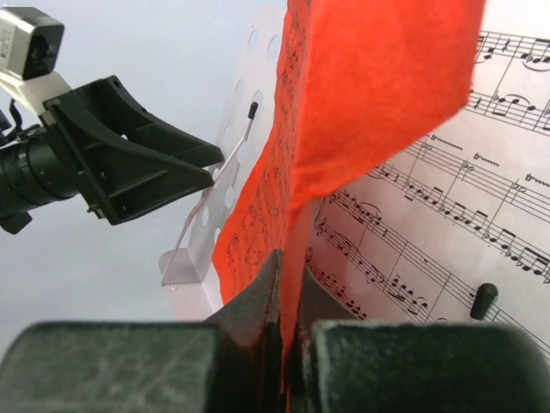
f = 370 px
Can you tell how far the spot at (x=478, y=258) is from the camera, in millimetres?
152 mm
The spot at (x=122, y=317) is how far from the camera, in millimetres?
886 mm
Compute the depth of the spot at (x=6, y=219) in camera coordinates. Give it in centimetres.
33.3 cm
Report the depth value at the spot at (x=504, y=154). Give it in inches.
5.8 in
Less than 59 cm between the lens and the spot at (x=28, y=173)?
yes
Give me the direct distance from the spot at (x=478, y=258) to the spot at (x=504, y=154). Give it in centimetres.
4.4 cm
